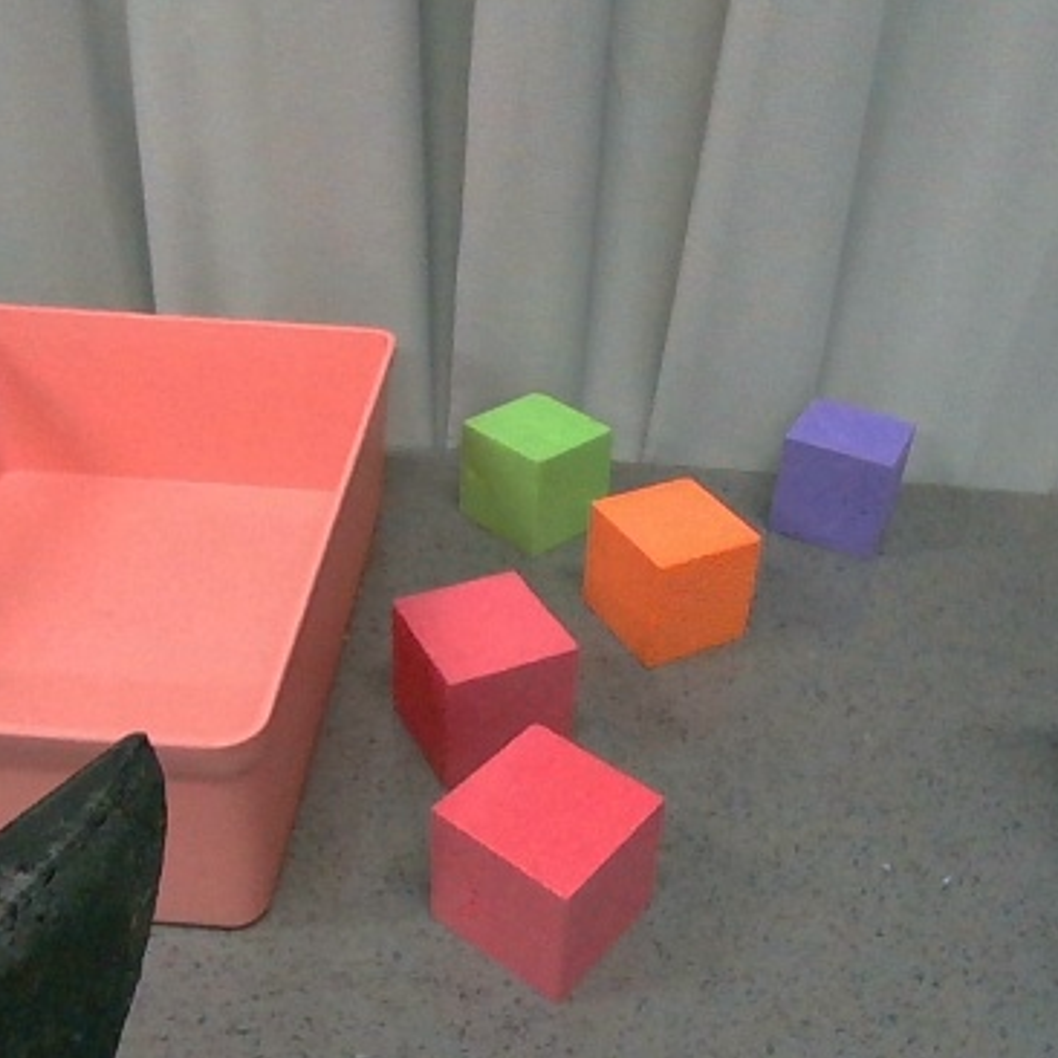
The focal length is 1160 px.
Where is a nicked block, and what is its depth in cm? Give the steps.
Location: (547, 839)
Edges: (477, 947), (606, 763)
Span in pixels = √((606 − 477)² + (947 − 763)²) = 225 px
Physical span ≈ 8.0 cm
Depth = focal length × physical span / span in pixels = 1160 × 8.0 / 225 = 41.2 cm
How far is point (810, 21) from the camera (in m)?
0.57
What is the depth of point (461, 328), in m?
0.68
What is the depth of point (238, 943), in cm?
41.1
